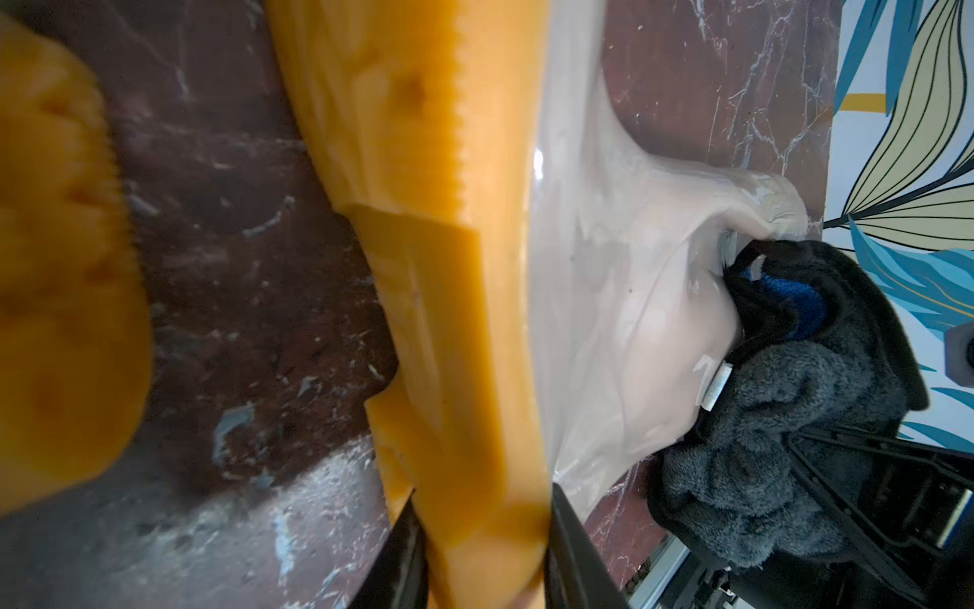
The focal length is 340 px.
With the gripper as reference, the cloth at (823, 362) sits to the right.
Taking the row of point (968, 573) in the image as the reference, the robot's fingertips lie above it.
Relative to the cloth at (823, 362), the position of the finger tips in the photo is lower.
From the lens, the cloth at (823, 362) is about 170 mm away.
